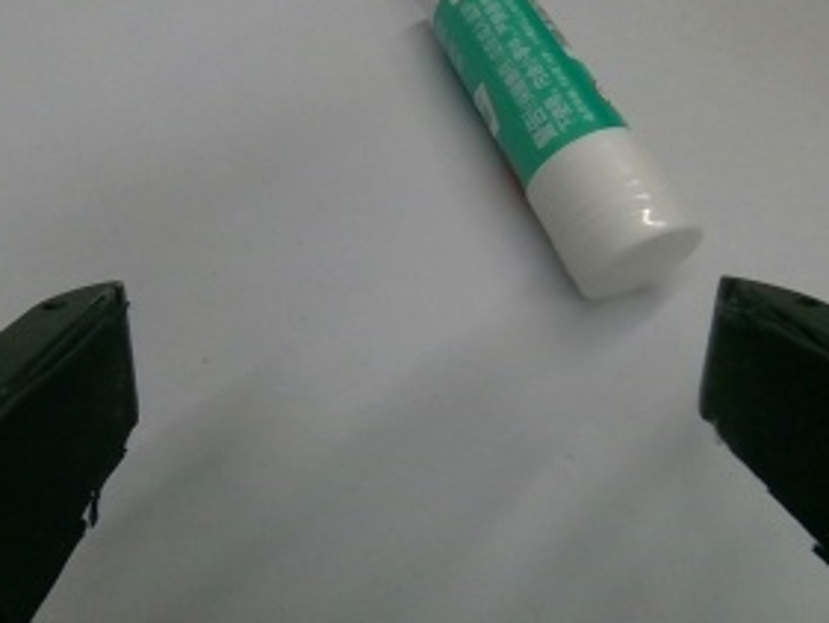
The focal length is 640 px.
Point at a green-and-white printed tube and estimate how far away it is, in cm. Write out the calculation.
Position in the image: (609, 211)
Opposite edges: (498, 144), (593, 79)
Size in the image = sqrt((593 - 498)^2 + (144 - 79)^2) = 115 px
Actual size: about 2.4 cm
Depth = focal length * actual size / size in the image = 640 * 2.4 / 115 = 13.4 cm
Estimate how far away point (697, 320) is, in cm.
13.7
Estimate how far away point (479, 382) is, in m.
0.13
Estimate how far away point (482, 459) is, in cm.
12.0
